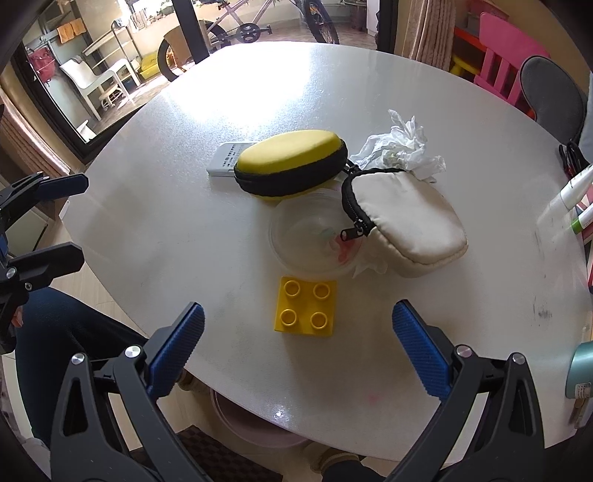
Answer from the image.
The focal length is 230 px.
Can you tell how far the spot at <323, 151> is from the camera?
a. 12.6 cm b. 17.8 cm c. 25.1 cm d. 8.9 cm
a. 12.6 cm

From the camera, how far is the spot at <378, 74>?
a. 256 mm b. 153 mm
a. 256 mm

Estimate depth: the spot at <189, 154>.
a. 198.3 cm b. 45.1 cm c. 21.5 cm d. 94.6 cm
c. 21.5 cm

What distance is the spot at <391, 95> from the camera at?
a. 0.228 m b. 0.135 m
a. 0.228 m

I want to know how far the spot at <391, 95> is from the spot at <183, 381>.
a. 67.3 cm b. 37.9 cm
a. 67.3 cm

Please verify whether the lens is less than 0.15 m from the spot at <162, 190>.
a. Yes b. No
b. No

